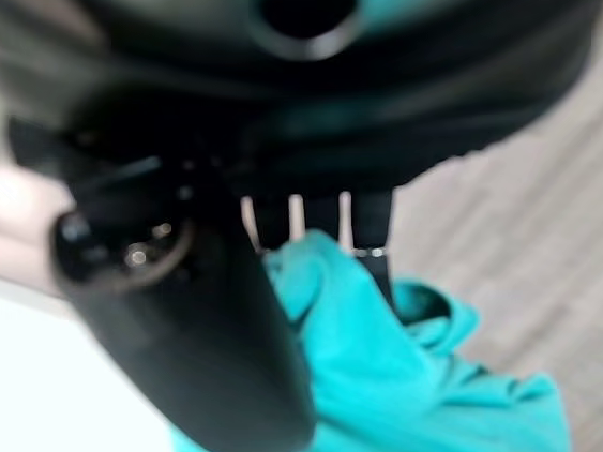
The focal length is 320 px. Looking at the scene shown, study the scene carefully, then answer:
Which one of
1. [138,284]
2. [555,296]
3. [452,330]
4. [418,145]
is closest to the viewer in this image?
[138,284]

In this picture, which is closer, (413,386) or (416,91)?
(416,91)

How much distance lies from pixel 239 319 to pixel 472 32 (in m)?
0.062

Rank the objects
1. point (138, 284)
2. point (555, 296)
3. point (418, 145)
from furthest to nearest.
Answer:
point (555, 296)
point (418, 145)
point (138, 284)

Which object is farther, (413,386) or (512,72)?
(413,386)

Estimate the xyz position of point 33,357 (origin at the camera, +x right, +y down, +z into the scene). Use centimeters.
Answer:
(-85.1, 41.9, 108.3)

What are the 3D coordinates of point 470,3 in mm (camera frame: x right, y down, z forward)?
(24, -32, 49)

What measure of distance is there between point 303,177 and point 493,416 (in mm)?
108

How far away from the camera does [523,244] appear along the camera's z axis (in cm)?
69.4

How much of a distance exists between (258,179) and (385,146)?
0.040m

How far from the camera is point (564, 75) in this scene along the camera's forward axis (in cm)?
6.5

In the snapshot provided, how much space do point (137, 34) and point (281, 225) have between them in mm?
93

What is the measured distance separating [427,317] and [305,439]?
74 millimetres

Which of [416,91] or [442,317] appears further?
[442,317]

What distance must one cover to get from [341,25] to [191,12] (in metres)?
0.020

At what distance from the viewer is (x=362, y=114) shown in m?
0.070

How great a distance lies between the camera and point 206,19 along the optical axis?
4.7cm

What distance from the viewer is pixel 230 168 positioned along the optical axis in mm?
85

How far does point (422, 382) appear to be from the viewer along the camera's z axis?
0.106 meters

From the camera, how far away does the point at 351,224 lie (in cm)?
13.1

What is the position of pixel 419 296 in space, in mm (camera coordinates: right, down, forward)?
(50, 30, 138)

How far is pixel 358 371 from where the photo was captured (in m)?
0.097

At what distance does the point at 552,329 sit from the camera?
1.892 feet
